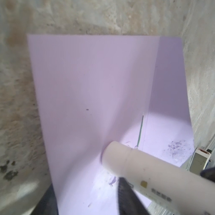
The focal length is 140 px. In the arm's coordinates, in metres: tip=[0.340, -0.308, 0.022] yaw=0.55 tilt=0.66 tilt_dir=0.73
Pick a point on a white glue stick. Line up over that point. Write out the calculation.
White glue stick: at (146, 173)
Where the gripper would land: (79, 175)
Error right in the picture ~ 0.027 m
Error up in the picture ~ 0.013 m
Picture right, in the arm's axes = (cos(yaw), sin(yaw)) = (cos(0.55), sin(0.55)) = (0.853, 0.523)
Picture up, in the arm's axes = (-sin(yaw), cos(yaw)) = (-0.523, 0.853)
Move = error right * picture right + error up * picture up = 0.027 * (0.853, 0.523) + 0.013 * (-0.523, 0.853) = (0.016, 0.025) m
Target = tip + move = (0.340, -0.308) + (0.016, 0.025) = (0.356, -0.283) m
Length of the move = sqrt(0.016**2 + 0.025**2) = 0.030 m
Lined up already (within 0.02 m)? 0.030 >= 0.02, so no
